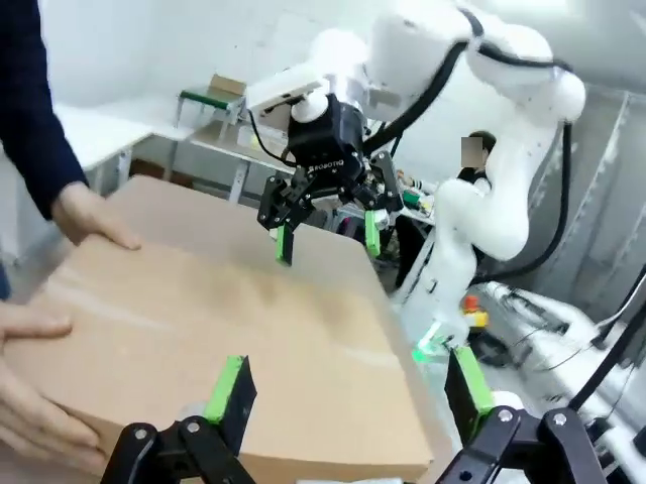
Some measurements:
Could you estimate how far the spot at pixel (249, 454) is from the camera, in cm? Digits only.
21.0
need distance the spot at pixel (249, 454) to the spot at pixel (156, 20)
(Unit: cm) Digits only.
308.5
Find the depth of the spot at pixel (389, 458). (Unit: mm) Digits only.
245
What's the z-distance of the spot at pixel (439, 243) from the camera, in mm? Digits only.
814
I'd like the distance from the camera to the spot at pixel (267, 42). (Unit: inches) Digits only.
95.8
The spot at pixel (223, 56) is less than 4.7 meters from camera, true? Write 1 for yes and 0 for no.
1
